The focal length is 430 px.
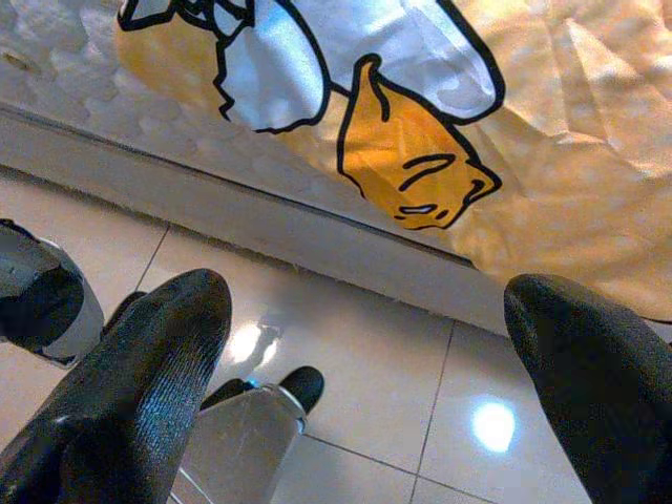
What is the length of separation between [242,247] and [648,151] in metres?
0.602

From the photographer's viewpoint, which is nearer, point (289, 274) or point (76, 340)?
point (76, 340)

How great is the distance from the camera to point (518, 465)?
25.76 inches

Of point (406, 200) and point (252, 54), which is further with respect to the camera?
point (406, 200)

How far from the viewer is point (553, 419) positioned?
0.083 m

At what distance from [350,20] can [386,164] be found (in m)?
0.103

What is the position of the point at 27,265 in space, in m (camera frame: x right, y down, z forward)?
(-0.276, 0.014, 0.377)

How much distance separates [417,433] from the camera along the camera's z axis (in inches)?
26.25

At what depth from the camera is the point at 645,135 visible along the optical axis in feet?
0.835

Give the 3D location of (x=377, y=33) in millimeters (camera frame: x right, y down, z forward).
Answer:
(26, -134, 259)

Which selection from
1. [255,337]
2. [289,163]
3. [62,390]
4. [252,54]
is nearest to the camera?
[62,390]

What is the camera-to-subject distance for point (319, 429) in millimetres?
666

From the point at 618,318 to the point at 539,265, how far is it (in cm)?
32.5

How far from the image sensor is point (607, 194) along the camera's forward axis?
0.291m

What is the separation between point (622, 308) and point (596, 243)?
0.964ft

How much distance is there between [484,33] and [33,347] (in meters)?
0.480

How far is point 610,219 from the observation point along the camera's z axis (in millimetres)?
307

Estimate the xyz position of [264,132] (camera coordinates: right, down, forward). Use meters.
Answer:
(-0.059, -0.097, 0.350)

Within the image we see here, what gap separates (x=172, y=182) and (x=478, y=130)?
431 millimetres

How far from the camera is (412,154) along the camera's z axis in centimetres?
31.1

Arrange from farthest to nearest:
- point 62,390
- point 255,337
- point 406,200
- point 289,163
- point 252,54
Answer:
point 255,337, point 289,163, point 406,200, point 252,54, point 62,390

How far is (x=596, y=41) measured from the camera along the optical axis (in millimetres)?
233

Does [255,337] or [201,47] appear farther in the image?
[255,337]
